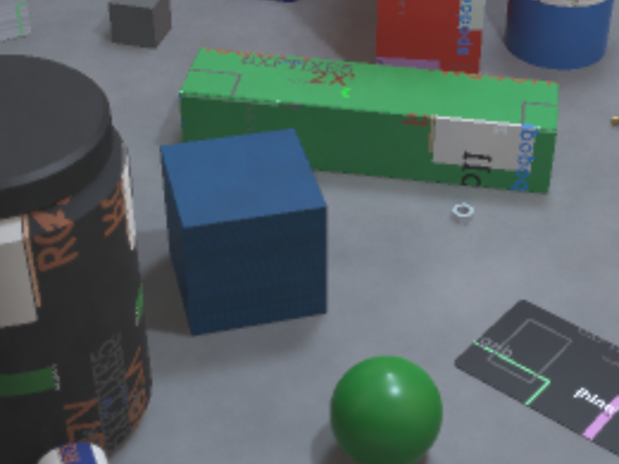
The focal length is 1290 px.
Looking at the ball at pixel (x=386, y=412) and pixel (x=263, y=148), the one further back is pixel (x=263, y=148).
In this photo, of pixel (x=58, y=348) and pixel (x=174, y=267), the more distant one is pixel (x=174, y=267).
As far as I can tell, pixel (x=351, y=429) is 466 millimeters from the camera.
The camera is separated from pixel (x=63, y=281) by 432 millimeters.
The distance from the camera to pixel (x=148, y=70) is 718 millimeters.
